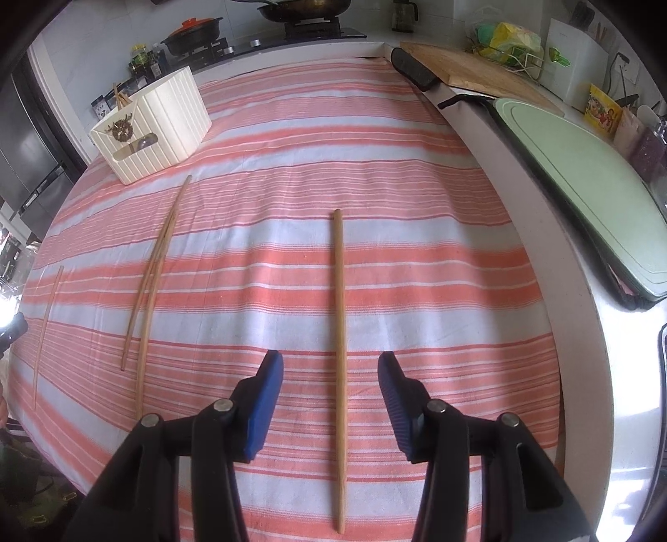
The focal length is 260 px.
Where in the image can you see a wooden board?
(479, 70)

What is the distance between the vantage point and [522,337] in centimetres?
14.5

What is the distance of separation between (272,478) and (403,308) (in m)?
0.140

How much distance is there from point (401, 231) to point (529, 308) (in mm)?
121

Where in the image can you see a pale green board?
[584, 187]

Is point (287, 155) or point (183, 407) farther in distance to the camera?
point (287, 155)

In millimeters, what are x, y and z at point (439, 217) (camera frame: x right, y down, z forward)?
(93, -60, 197)

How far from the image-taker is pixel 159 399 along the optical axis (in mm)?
151

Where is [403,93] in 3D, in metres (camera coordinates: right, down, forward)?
(0.126, -0.330, 0.328)

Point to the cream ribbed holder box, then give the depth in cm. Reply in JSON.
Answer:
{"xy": [158, 124], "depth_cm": 22.7}

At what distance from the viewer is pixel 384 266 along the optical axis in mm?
182

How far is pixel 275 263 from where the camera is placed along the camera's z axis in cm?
19.1

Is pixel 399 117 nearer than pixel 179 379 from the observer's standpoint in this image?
No

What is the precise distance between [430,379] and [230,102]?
0.542 m

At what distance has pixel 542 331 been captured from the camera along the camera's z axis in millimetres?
139

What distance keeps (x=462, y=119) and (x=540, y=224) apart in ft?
0.541

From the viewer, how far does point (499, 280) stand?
0.544 ft

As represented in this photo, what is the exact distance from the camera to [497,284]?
0.165 metres

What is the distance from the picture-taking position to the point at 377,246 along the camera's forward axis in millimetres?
190
